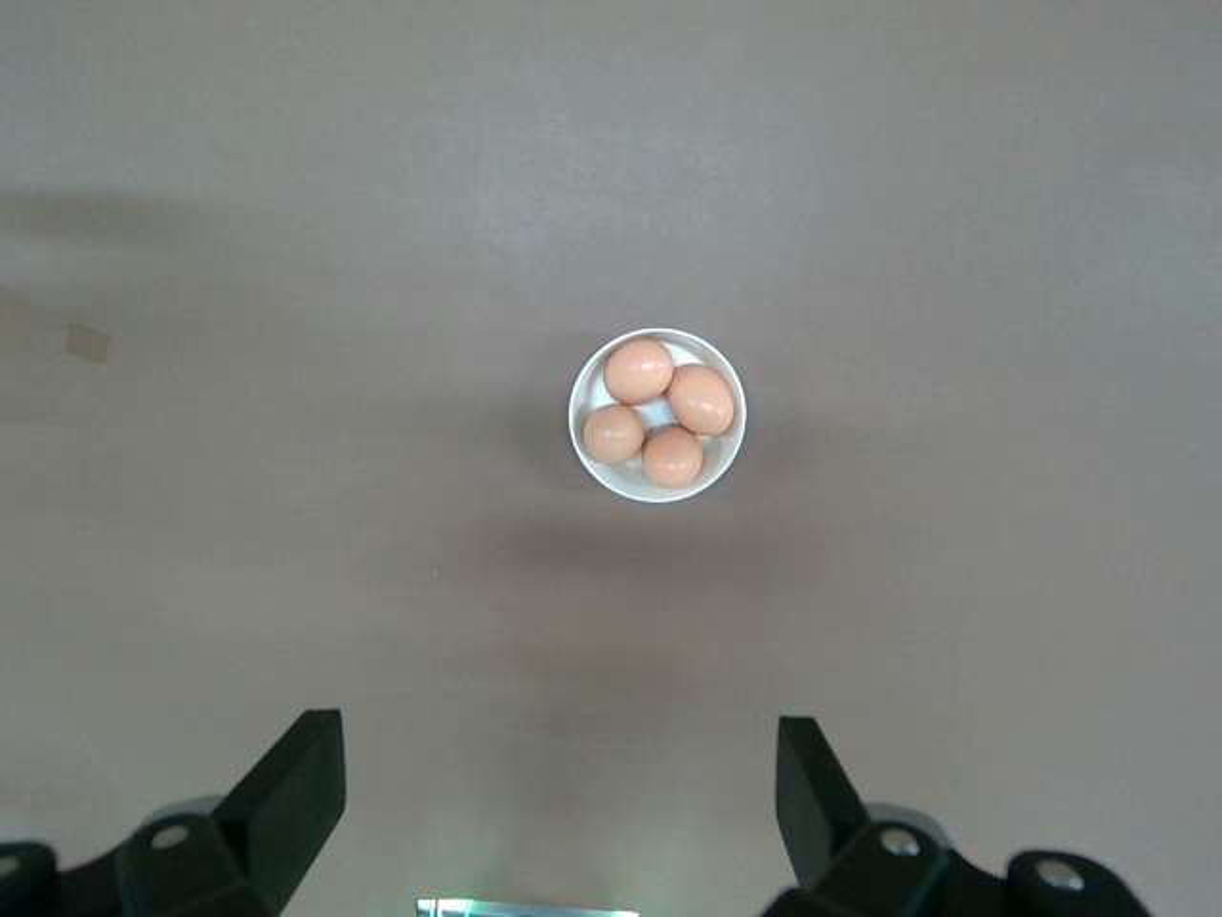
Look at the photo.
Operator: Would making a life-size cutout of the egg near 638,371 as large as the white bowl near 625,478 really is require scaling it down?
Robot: no
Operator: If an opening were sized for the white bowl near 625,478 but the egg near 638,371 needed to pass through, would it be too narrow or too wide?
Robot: too wide
